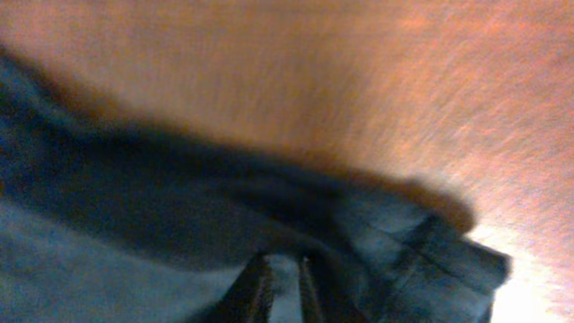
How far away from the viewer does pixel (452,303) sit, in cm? ~10.4 centimeters
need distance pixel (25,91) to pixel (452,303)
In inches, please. ~7.6 inches
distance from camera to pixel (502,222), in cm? ~10.0 centimeters
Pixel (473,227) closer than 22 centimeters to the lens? Yes
